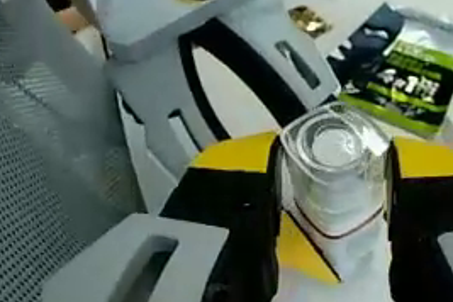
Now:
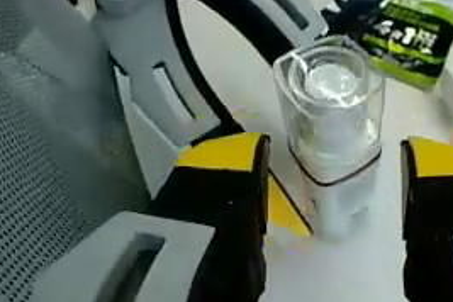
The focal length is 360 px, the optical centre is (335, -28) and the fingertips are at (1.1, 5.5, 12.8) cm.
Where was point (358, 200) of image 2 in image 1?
[363, 246]
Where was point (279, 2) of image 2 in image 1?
[290, 59]
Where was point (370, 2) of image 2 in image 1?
[374, 50]
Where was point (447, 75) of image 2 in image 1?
[448, 123]
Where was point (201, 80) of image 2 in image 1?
[218, 128]
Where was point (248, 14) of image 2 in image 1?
[259, 71]
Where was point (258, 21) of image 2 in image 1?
[269, 78]
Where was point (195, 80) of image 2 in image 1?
[213, 128]
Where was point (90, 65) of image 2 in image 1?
[96, 103]
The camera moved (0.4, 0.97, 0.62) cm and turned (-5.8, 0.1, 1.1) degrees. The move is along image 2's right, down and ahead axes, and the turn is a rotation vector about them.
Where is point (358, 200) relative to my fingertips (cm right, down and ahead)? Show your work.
Match in image 1: (363, 246)
Lens distortion: too large to triangulate
Estimated depth ≈ 13.2 cm
Right of the camera ≈ 1.0 cm
Down from the camera ≈ 9.8 cm
From the fingertips = (right, down, depth) − fingertips = (1.0, 9.8, 13.2) − (1.1, 5.5, 12.8) = (-0.1, 4.3, 0.4) cm
Between the fingers? no
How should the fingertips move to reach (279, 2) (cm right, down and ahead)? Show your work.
Match in image 1: (290, 59)
Lens distortion: too large to triangulate
Estimated depth ≈ 16.7 cm
Right of the camera = (x − centre x) × depth / focal length = (279 − 335) × 16.7 / 360 = -2.6 cm
Down from the camera = (y − centre y) × depth / focal length = (2 − (-28)) × 16.7 / 360 = 1.4 cm
From the fingertips = (right, down, depth) − fingertips = (-2.6, 1.4, 16.7) − (1.1, 5.5, 12.8) = (-3.7, -4.1, 3.9) cm
Between the fingers? no
